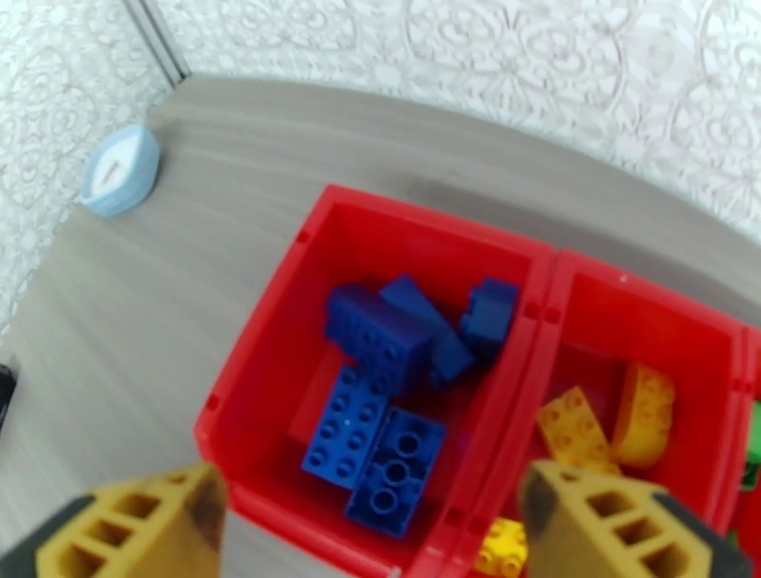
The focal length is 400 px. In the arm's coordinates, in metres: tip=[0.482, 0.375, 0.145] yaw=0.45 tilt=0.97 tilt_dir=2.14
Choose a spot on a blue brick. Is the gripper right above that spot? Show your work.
Blue brick: at (384, 500)
Where the gripper would land: (419, 485)
Offset right in the picture ≈ -0.018 m
Offset up in the picture ≈ -0.008 m
Picture right, in the arm's axes = (cos(yaw), sin(yaw)) = (cos(0.45), sin(0.45)) = (0.900, 0.435)
Picture up, in the arm's axes = (-sin(yaw), cos(yaw)) = (-0.435, 0.900)
Move = offset right * picture right + offset up * picture up = -0.018 * (0.900, 0.435) + (-0.008) * (-0.435, 0.900) = (-0.013, -0.015) m
Goal = tip + move = (0.482, 0.375) + (-0.013, -0.015) = (0.469, 0.360) m
Length of the move = sqrt((-0.013)^2 + (-0.015)^2) = 0.01985 m
Lined up (within 0.02 m)? 0.01985 < 0.02, so yes
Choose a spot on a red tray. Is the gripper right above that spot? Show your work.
Red tray: at (260, 414)
Where the gripper would land: (419, 485)
Offset right in the picture ≈ -0.078 m
Offset up in the picture ≈ 0.034 m
Picture right, in the arm's axes = (cos(yaw), sin(yaw)) = (cos(0.45), sin(0.45)) = (0.900, 0.435)
Picture up, in the arm's axes = (-sin(yaw), cos(yaw)) = (-0.435, 0.900)
Move = offset right * picture right + offset up * picture up = -0.078 * (0.900, 0.435) + 0.034 * (-0.435, 0.900) = (-0.085, -0.003) m
Goal = tip + move = (0.482, 0.375) + (-0.085, -0.003) = (0.397, 0.372) m
Length of the move = sqrt((-0.085)^2 + (-0.003)^2) = 0.085 m
Lined up (within 0.02 m)? 0.085 >= 0.02, so no
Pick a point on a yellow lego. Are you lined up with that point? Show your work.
Yellow lego: at (643, 422)
Where the gripper would land: (419, 485)
Offset right in the picture ≈ 0.127 m
Offset up in the picture ≈ 0.016 m
Picture right, in the arm's axes = (cos(yaw), sin(yaw)) = (cos(0.45), sin(0.45)) = (0.900, 0.435)
Picture up, in the arm's axes = (-sin(yaw), cos(yaw)) = (-0.435, 0.900)
Move = offset right * picture right + offset up * picture up = 0.127 * (0.900, 0.435) + 0.016 * (-0.435, 0.900) = (0.107, 0.070) m
Goal = tip + move = (0.482, 0.375) + (0.107, 0.070) = (0.589, 0.445) m
Length of the move = sqrt(0.107^2 + 0.070^2) = 0.128 m
Lined up (within 0.02 m)? 0.128 >= 0.02, so no
